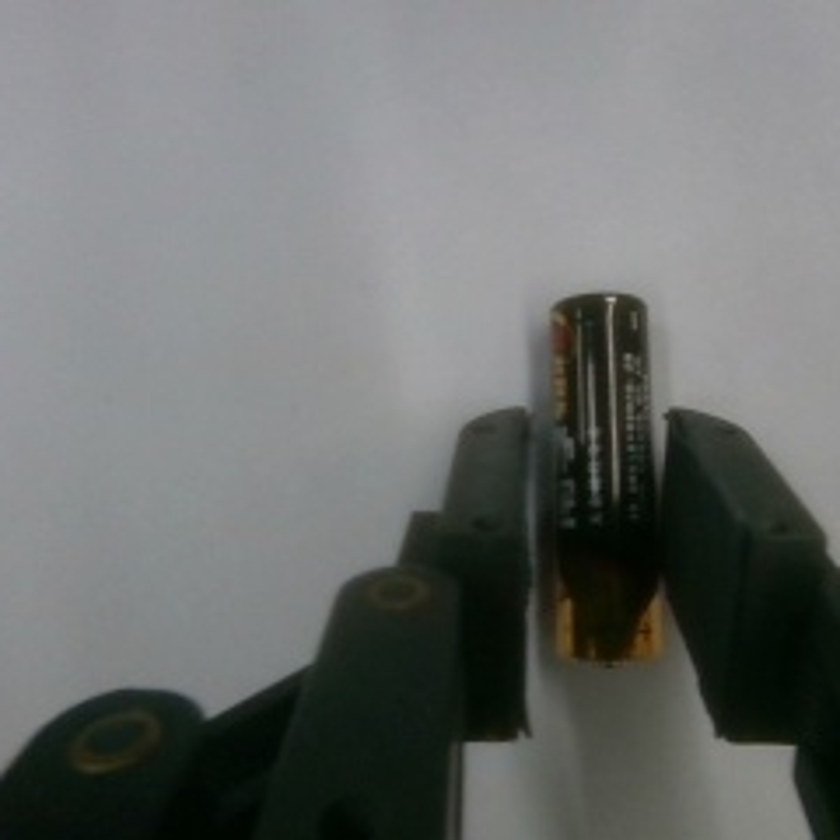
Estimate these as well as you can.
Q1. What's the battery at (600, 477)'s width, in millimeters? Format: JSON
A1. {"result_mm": 13}

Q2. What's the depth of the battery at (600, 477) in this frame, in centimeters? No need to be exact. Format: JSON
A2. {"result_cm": 10}

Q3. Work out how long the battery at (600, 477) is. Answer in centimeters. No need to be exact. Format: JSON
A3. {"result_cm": 5}

